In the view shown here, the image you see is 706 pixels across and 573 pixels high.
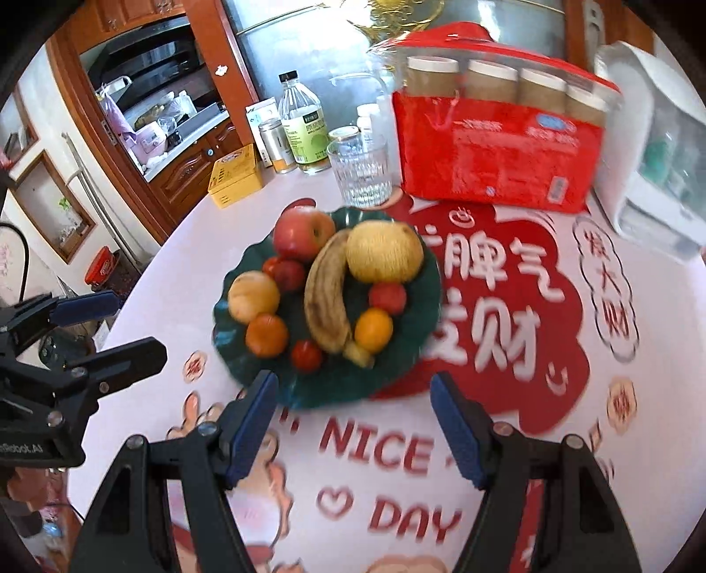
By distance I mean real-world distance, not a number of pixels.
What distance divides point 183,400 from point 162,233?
3.595 feet

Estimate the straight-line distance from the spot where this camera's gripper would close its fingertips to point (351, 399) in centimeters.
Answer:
7.8

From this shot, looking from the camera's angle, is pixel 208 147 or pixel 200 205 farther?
pixel 208 147

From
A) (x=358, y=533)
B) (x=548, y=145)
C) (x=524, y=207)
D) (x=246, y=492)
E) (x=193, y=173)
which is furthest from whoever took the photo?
(x=193, y=173)

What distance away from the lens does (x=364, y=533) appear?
15.5 centimetres

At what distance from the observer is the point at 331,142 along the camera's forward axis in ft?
1.303

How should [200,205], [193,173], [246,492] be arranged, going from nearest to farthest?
[246,492] → [200,205] → [193,173]

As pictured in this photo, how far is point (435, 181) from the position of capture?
309 millimetres

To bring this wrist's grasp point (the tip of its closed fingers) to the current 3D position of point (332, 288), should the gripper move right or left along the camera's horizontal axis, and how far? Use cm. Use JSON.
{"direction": "left", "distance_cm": 2.1}

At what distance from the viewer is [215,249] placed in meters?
0.383

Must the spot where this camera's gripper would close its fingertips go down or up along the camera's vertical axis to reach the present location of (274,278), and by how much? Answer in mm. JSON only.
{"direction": "up", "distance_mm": 62}

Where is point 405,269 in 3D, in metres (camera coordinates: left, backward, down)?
(-0.044, -0.229, -0.030)

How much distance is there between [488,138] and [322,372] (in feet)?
0.995

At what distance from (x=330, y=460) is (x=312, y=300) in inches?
5.46

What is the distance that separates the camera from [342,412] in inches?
8.54

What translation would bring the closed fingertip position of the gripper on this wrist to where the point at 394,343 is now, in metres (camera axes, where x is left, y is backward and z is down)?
(-0.033, -0.096, -0.002)

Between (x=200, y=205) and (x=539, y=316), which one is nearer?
(x=539, y=316)

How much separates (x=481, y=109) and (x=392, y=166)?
17.7 cm

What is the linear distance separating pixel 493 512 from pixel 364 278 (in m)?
0.216

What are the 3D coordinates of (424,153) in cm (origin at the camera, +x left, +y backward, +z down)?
(-8.4, -27.8, -18.0)

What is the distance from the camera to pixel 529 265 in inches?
10.11

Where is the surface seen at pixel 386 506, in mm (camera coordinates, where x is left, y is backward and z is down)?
(-25, -165, 158)

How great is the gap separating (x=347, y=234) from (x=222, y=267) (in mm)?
198

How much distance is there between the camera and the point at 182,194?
3.553ft

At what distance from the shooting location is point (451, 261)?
0.280m

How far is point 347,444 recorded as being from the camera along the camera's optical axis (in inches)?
7.90

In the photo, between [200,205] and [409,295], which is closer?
[409,295]
